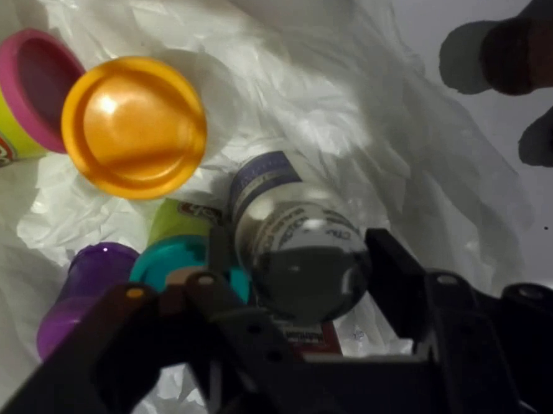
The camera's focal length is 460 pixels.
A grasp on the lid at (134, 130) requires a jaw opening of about 4.9 cm.
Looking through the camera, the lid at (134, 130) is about 16.0 cm away.
